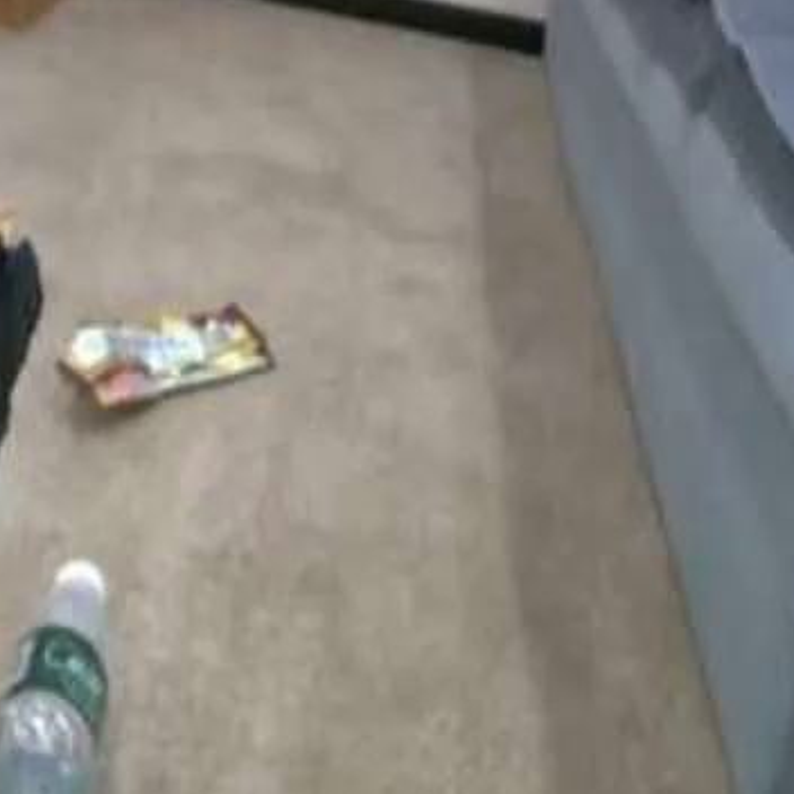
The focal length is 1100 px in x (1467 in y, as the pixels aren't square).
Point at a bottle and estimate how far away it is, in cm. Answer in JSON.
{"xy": [48, 727], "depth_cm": 53.4}
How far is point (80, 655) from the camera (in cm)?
58.3
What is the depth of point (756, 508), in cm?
65.4
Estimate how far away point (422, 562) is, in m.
0.803
